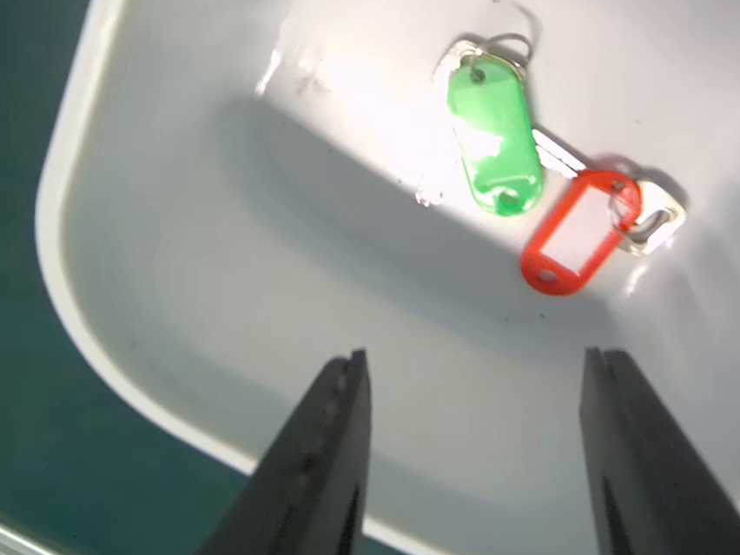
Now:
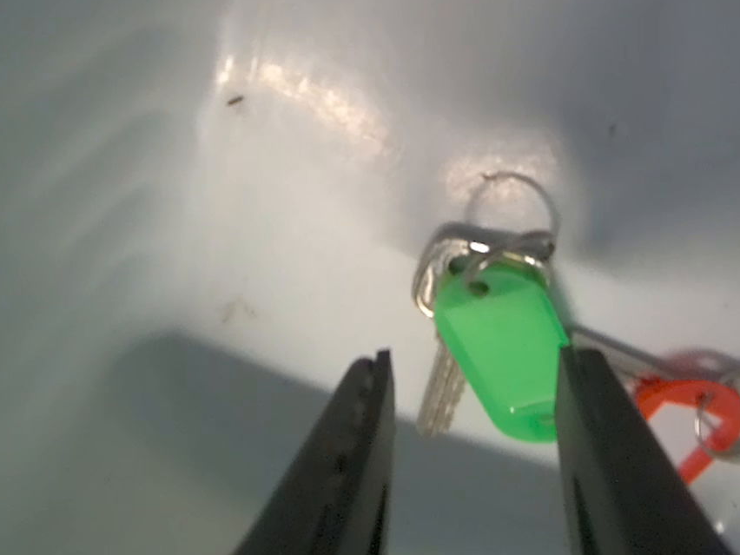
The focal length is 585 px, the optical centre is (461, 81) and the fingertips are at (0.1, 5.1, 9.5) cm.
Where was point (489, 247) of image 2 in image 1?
[488, 52]
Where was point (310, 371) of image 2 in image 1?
[350, 142]
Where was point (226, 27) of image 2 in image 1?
out of view
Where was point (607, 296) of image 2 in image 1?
[561, 101]
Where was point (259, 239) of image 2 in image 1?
[336, 31]
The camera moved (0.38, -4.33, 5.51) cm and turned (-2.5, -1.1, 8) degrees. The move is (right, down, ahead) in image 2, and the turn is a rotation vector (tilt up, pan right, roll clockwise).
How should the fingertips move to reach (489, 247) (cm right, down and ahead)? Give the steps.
Same point in image 1: (488, 52)
Lens distortion: small
Corrected for the turn = (488, 52) rotated by (2.5, 1.1, -8) degrees = (493, 22)
Parallax in y = 22 - 247 = -225 px
Pixels from centre = 22 - 81 = -59 px
Depth = (focal length · move down - pixels from centre · move ahead) / parallax = (585 · (-4.33) - (-59) · 5.51) / (-225) = (-2533.05 - (-325.09)) / (-225) = -2207.96 / (-225) = 9.8 cm
Right of the camera ≈ 0.5 cm
Down from the camera ≈ 2.6 cm
Offset = (right, down, depth) - fingertips = (0.5, 2.6, 9.8) - (0.1, 5.1, 9.5) = (0.4, -2.5, 0.3) cm
Between the fingers? no
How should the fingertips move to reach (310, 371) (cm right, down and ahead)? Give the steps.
Same point in image 1: (350, 142)
Lens distortion: small
Corrected for the turn = (350, 142) rotated by (2.5, 1.1, -8) degrees = (370, 130)
Parallax in y = 130 - 371 = -241 px
Pixels from centre = 130 - 81 = 49 px
Depth = (focal length · move down - pixels from centre · move ahead) / parallax = (585 · (-4.33) - 49 · 5.51) / (-241) = (-2533.05 - 269.99) / (-241) = -2803.04 / (-241) = 11.6 cm
Right of the camera ≈ -3.0 cm
Down from the camera ≈ 5.4 cm
Offset = (right, down, depth) - fingertips = (-3.0, 5.4, 11.6) - (0.1, 5.1, 9.5) = (-3.1, 0.3, 2.1) cm
Between the fingers? no
